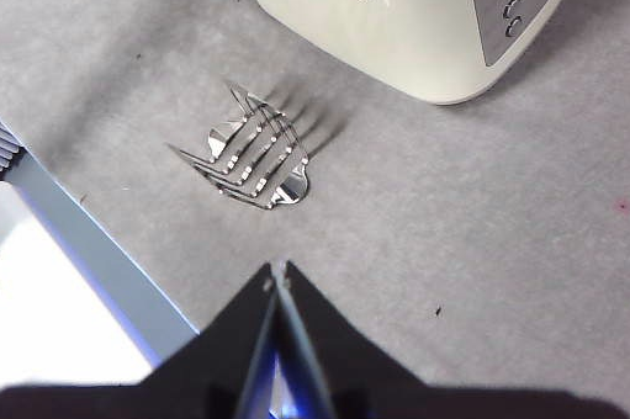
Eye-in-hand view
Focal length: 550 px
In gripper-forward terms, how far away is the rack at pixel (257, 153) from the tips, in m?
0.351 meters
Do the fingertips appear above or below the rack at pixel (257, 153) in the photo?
below
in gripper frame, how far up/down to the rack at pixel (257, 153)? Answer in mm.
89 millimeters down
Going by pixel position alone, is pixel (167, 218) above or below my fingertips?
above
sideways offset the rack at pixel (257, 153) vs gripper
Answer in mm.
19 millimeters to the left
